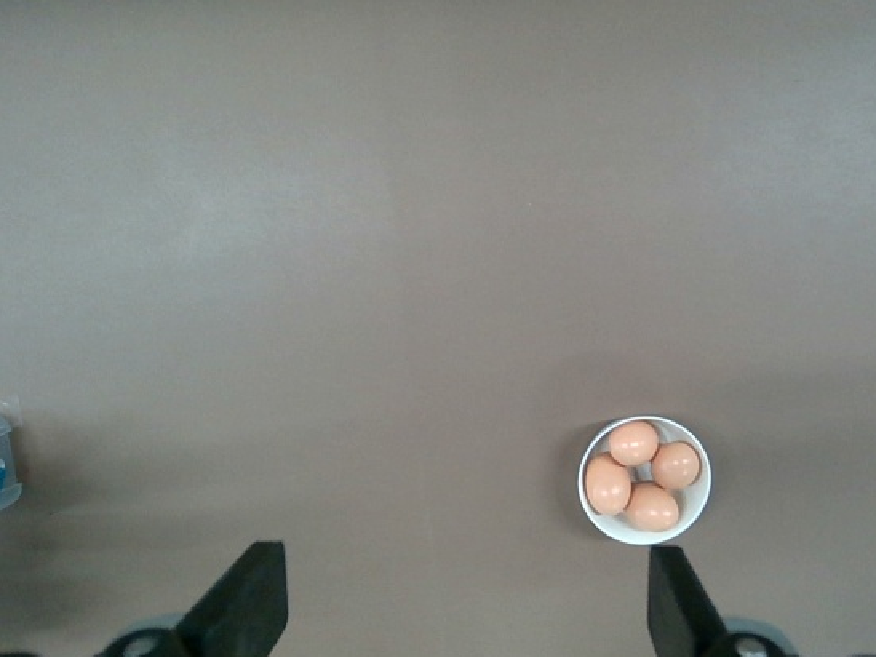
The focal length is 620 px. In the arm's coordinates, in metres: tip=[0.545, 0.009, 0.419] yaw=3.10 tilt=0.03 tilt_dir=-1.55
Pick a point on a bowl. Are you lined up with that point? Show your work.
Bowl: pixel (692, 497)
Spot straight below the gripper: (498, 360)
Offset right in the image ≈ 0.171 m
Offset up in the image ≈ -0.119 m
Image right, in the arm's axes = (cos(yaw), sin(yaw)) = (cos(3.10), sin(3.10)) = (-0.999, 0.042)
Image up, in the arm's axes = (-sin(yaw), cos(yaw)) = (-0.042, -0.999)
Move = offset right × image right + offset up × image up = 0.171 × (-0.999, 0.042) + (-0.119) × (-0.042, -0.999) = (-0.166, 0.126) m
New position = tip + move = (0.545, 0.009) + (-0.166, 0.126) = (0.379, 0.135) m
Length of the move = √((-0.166)² + 0.126²) = 0.208 m
Lined up (within 0.02 m)? 0.208 ≥ 0.02, so no
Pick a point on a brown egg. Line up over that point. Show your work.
Brown egg: pixel (654, 510)
Spot straight below the gripper: (498, 360)
Offset right in the image ≈ 0.133 m
Offset up in the image ≈ -0.125 m
Image right, in the arm's axes = (cos(yaw), sin(yaw)) = (cos(3.10), sin(3.10)) = (-0.999, 0.042)
Image up, in the arm's axes = (-sin(yaw), cos(yaw)) = (-0.042, -0.999)
Move = offset right × image right + offset up × image up = 0.133 × (-0.999, 0.042) + (-0.125) × (-0.042, -0.999) = (-0.128, 0.130) m
New position = tip + move = (0.545, 0.009) + (-0.128, 0.130) = (0.417, 0.139) m
Length of the move = √((-0.128)² + 0.130²) = 0.182 m
Lined up to begin with (within 0.02 m)? 0.182 ≥ 0.02, so no
